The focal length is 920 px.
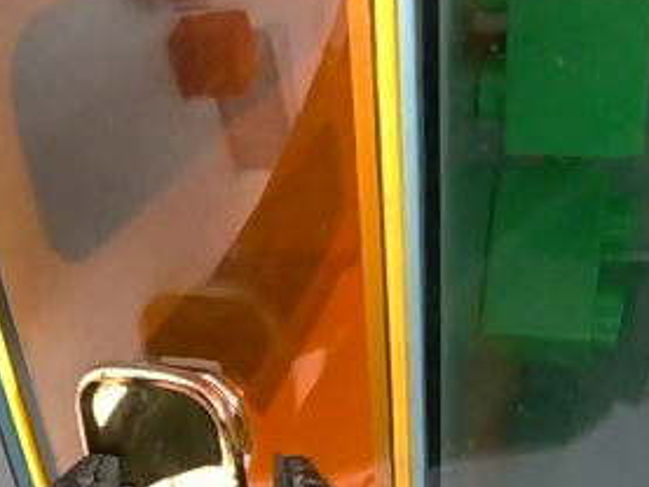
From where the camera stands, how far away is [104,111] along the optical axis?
0.427 feet

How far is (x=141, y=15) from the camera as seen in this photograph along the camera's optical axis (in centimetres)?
12.2

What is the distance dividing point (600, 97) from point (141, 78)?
0.066 meters

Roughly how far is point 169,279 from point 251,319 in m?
0.014

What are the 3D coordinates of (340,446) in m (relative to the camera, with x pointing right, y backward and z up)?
(0.003, -0.146, -0.032)

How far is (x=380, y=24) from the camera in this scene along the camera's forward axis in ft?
0.377

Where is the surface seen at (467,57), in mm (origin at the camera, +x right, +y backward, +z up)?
(19, -134, 25)

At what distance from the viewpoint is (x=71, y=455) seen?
0.532 feet

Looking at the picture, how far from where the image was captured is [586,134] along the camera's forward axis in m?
0.144

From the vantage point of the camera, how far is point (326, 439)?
0.146m

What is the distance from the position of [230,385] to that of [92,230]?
0.032 meters

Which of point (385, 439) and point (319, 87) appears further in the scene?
point (385, 439)

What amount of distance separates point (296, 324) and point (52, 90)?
0.159 feet

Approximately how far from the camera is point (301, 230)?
0.130m

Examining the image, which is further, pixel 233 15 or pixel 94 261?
pixel 94 261

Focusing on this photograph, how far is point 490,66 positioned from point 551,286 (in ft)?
0.163

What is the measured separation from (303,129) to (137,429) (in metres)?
0.054

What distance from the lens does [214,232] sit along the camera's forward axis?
134mm

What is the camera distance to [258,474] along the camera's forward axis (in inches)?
6.00

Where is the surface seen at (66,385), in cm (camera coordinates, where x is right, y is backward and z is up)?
(-4.5, -15.5, -2.4)
